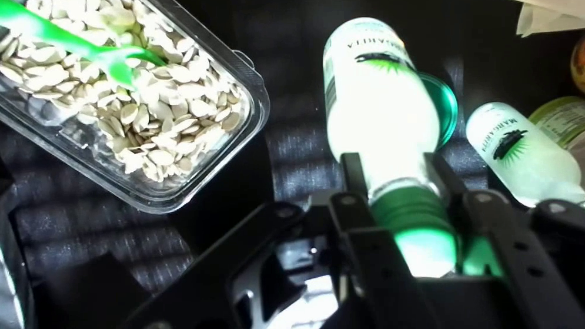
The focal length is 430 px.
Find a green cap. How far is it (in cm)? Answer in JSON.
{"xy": [408, 210], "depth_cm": 13.3}
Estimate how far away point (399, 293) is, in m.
0.081
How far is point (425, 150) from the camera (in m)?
0.169
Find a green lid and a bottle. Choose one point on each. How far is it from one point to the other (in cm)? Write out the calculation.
Green lid: at (440, 91), depth ≈ 37.7 cm
Bottle: at (537, 168), depth ≈ 29.8 cm
Offset across the image ≈ 7.5 cm
Depth offset = 37.7 - 29.8 = 7.9 cm
Total distance = √(offset across the image² + depth offset²) = √(7.5² + 7.9²) = 10.9 cm
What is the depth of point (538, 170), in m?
0.296
